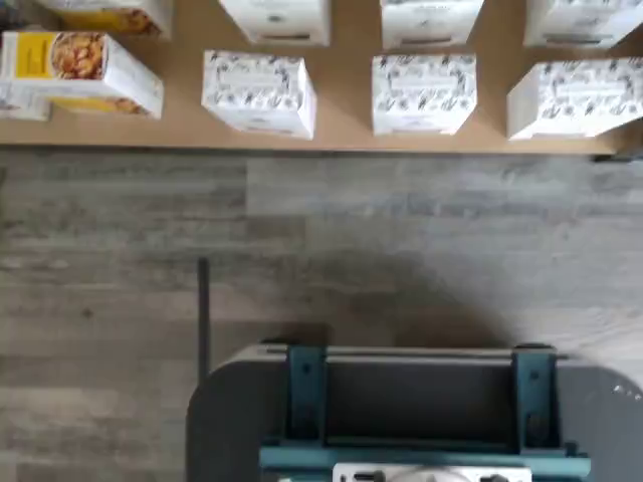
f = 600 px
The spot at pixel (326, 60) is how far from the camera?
89.4 cm

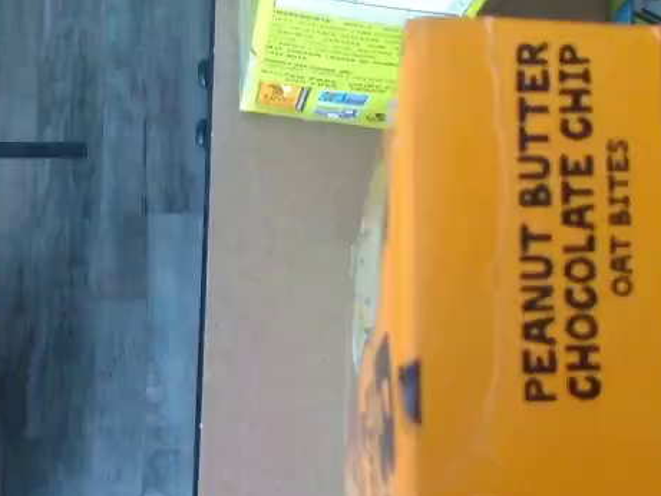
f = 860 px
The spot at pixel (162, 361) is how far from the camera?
94.3 cm

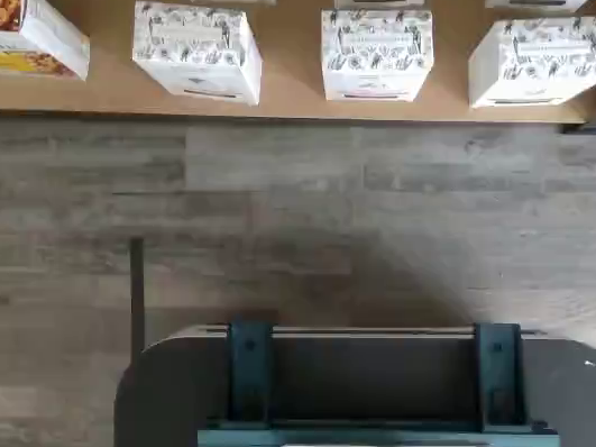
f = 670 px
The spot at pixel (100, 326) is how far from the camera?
101.0 cm

